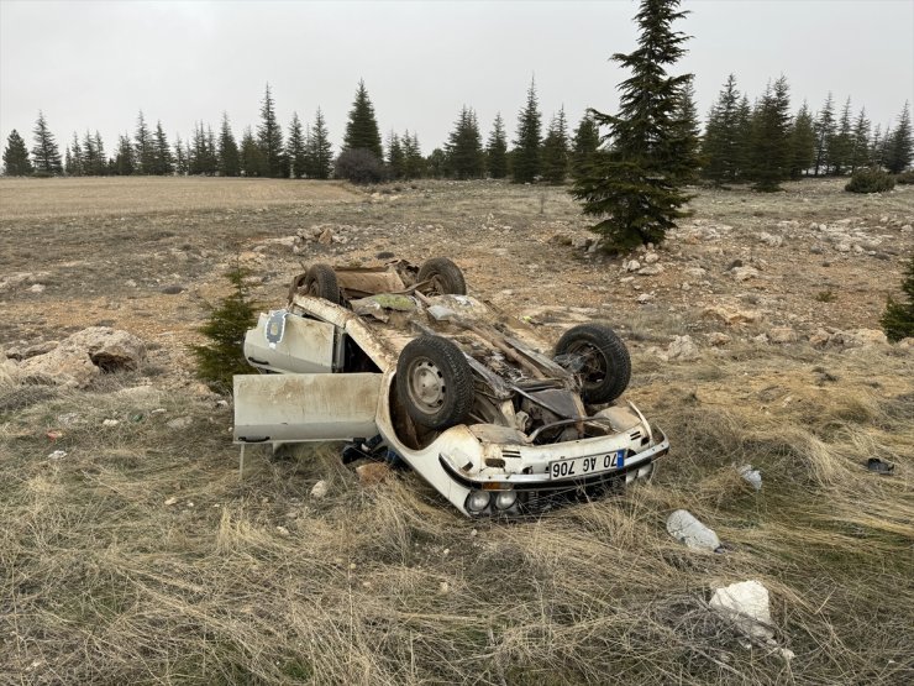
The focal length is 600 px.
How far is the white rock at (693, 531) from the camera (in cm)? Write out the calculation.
Edge pixels: (669, 515), (716, 551)
Actual size ≈ 34.2 cm
Size in the image = √((716 − 669)² + (551 − 515)²) = 59 px
Distance = focal length × actual size ÷ size in the image = 600 × 34.2 ÷ 59 = 347.8 cm
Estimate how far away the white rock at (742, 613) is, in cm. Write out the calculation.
Edge pixels: (708, 605), (770, 605)
Actual size ≈ 28.1 cm
Size in the image = 770 − 708 = 62 px
Distance = focal length × actual size ÷ size in the image = 600 × 28.1 ÷ 62 = 271.9 cm
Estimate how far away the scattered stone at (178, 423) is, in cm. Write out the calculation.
Edge pixels: (166, 425), (193, 420)
Actual size ≈ 22.7 cm
Size in the image = √((193 − 166)² + (425 − 420)²) = 27 px
Distance = focal length × actual size ÷ size in the image = 600 × 22.7 ÷ 27 = 504.4 cm
